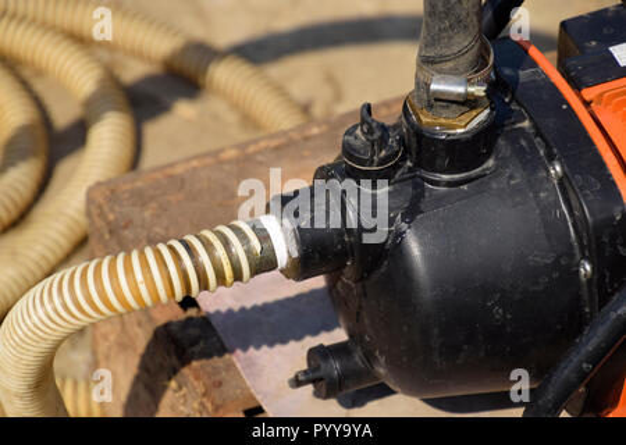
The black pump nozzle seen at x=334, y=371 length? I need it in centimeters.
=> Approx. 5.0 cm.
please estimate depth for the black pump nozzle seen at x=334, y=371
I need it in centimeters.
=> Approx. 78.0 cm.
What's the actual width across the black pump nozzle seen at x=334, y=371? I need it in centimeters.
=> Approx. 3.1 cm.
